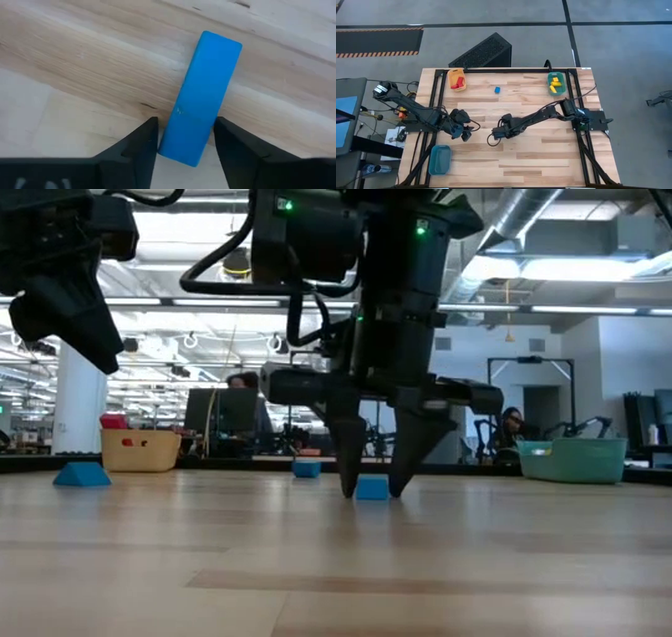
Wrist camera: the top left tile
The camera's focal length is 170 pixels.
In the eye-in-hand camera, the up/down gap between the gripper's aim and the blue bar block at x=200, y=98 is 2.2 centimetres up.
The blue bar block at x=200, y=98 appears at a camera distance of 9.2 centimetres.
